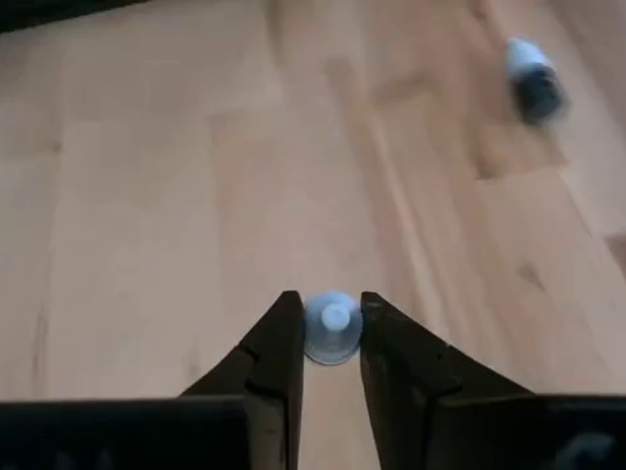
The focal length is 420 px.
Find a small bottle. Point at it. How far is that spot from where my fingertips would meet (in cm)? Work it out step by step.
Where the fingertips would meet: at (333, 309), depth ≈ 10.9 cm
Small bottle: at (534, 78), depth ≈ 20.7 cm
Ahead = object depth − fingertip depth = 20.7 − 10.9 = 9.8 cm
Right of the fingertips ≈ 10.9 cm
Down from the fingertips ≈ -9.7 cm
Straight-line distance = √(ahead² + right² + down²) = √(9.8² + 10.9² + (-9.7)²) = 17.6 cm
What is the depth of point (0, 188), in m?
0.238
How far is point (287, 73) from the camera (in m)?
0.246
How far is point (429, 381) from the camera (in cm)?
6.2
